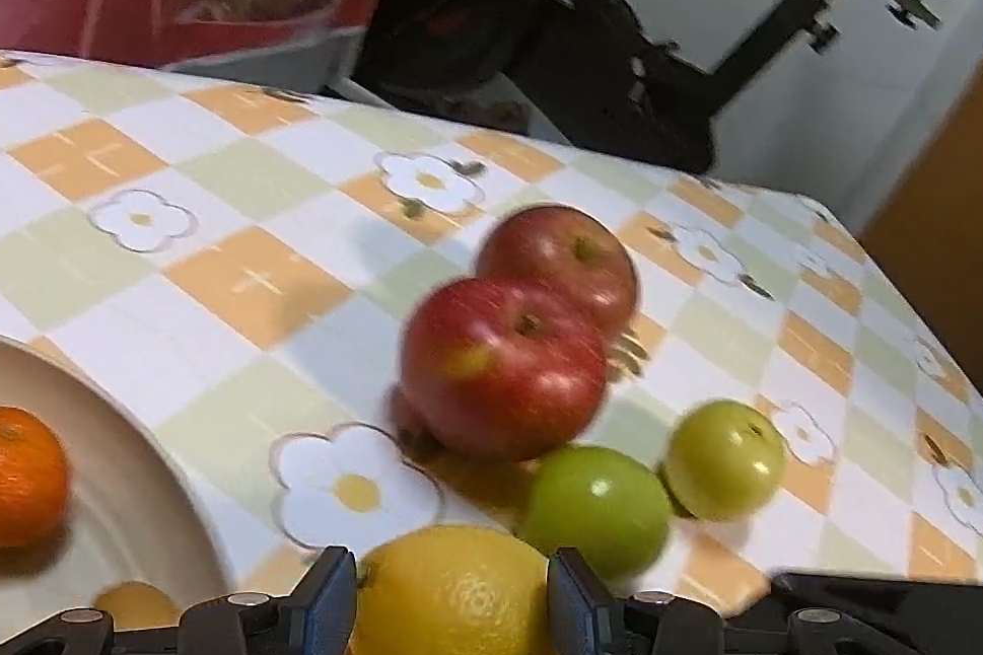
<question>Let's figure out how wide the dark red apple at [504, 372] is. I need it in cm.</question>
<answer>6.5 cm</answer>
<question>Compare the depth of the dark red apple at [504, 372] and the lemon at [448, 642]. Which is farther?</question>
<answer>The dark red apple</answer>
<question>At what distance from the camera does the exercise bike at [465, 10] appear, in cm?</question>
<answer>123.4 cm</answer>
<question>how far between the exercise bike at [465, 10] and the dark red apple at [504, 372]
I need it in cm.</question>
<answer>121.1 cm</answer>
